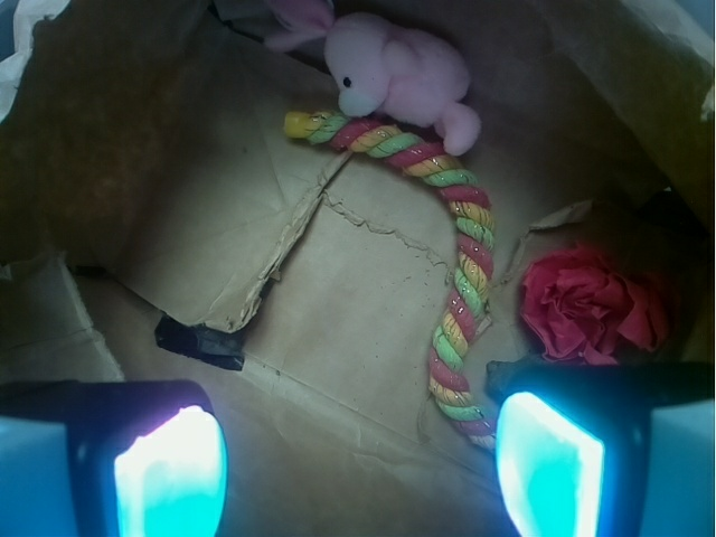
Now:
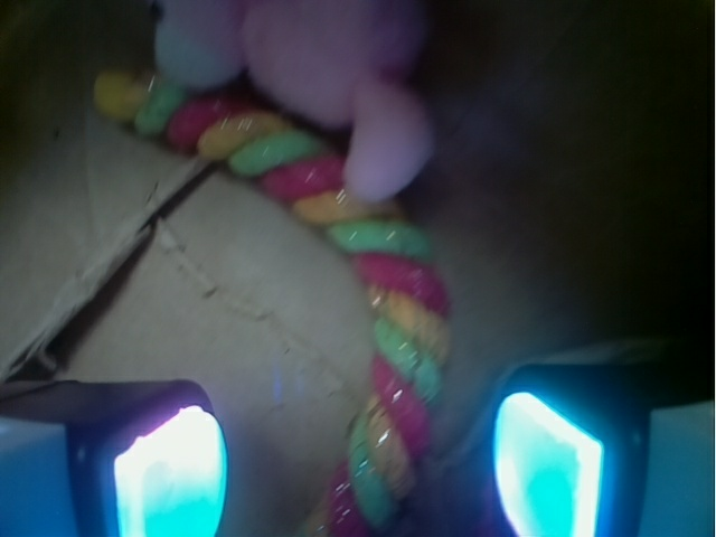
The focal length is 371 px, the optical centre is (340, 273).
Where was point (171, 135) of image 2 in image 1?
[334, 142]
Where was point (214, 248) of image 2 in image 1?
[358, 200]
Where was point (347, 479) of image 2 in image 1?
[457, 296]
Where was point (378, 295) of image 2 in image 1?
[457, 206]
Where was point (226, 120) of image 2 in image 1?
[368, 131]
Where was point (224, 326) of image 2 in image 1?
[371, 240]
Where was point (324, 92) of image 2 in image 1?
[428, 113]
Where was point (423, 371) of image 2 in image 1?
[486, 235]
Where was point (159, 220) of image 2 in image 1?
[325, 190]
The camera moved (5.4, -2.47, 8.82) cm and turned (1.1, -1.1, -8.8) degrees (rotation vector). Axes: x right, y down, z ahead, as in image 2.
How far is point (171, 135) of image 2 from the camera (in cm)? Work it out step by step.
Match in image 1: (334, 142)
Lens distortion: small
With the camera's turn undone = (334, 142) rotated by (-1.1, 1.1, 8.8) degrees = (361, 151)
Shift in x = 361 − 171 = 190 px
Pixels from centre = 361 − 340 = 21 px
Depth = (focal length × move right − pixels from centre × move ahead) ÷ shift = (371 × 5.4 − 21 × 8.82) ÷ 190 = (2003.4 − 185.22) ÷ 190 = 1818.18 ÷ 190 = 9.6 cm
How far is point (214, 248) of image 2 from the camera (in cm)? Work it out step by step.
Match in image 1: (358, 200)
Lens distortion: small
With the camera's turn undone = (358, 200) rotated by (-1.1, 1.1, 8.8) degrees = (375, 211)
Shift in x = 375 − 214 = 161 px
Pixels from centre = 375 − 340 = 35 px
Depth = (focal length × move right − pixels from centre × move ahead) ÷ shift = (371 × 5.4 − 35 × 8.82) ÷ 161 = (2003.4 − 308.7) ÷ 161 = 1694.7 ÷ 161 = 10.5 cm
